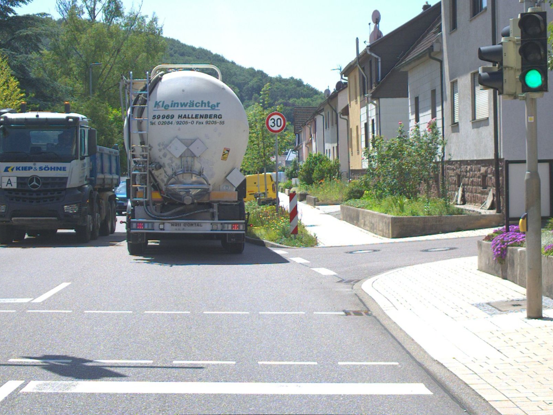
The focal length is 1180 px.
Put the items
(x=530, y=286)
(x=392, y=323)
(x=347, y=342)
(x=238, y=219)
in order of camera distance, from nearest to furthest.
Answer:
(x=347, y=342) < (x=392, y=323) < (x=530, y=286) < (x=238, y=219)

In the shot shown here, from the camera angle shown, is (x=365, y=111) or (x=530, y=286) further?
(x=365, y=111)

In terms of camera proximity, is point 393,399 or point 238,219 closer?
point 393,399

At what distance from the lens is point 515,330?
11.8 m

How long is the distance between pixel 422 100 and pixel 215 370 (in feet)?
115

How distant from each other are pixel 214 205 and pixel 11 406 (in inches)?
617

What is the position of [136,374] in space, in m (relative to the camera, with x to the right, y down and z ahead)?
(-1.12, 1.33, 9.46)

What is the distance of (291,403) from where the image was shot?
27.5 feet

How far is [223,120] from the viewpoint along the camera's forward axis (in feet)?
75.5

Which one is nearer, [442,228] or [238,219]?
[238,219]

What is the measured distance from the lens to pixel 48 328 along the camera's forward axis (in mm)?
12493

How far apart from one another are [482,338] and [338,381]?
8.36ft

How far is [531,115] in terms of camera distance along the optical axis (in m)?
28.2

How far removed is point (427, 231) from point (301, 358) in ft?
59.4

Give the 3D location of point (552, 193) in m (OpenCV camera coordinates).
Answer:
(4.12, -0.21, 17.76)

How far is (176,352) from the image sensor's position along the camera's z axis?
10.9 metres

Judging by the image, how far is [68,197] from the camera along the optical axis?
99.8 feet

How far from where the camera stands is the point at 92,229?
3148cm

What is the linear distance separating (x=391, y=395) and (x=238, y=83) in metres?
15.3

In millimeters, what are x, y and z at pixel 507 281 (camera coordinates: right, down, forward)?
(3160, 1005, 16246)

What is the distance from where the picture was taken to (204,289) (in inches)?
678

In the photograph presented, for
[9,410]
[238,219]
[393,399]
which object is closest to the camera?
[9,410]

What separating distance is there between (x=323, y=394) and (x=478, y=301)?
611 cm
